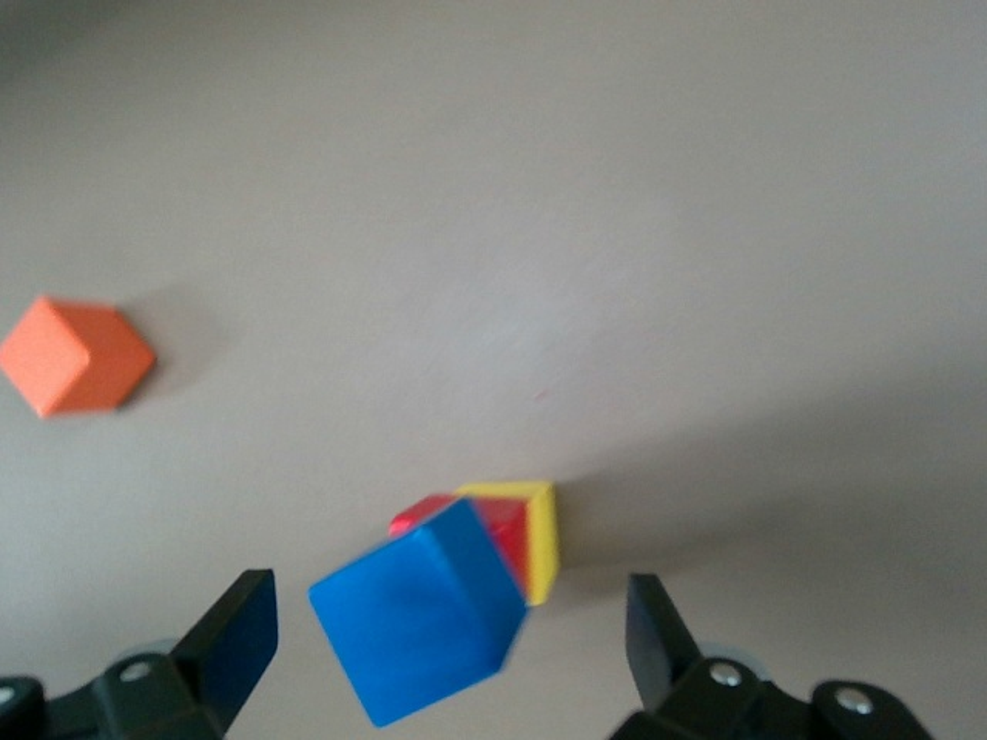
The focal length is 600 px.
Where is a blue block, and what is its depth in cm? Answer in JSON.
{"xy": [423, 615], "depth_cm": 16.9}
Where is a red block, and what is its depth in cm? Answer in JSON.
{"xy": [505, 515], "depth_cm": 24.8}
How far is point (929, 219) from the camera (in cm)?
28.5
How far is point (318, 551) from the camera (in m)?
0.362
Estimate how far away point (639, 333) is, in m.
0.317
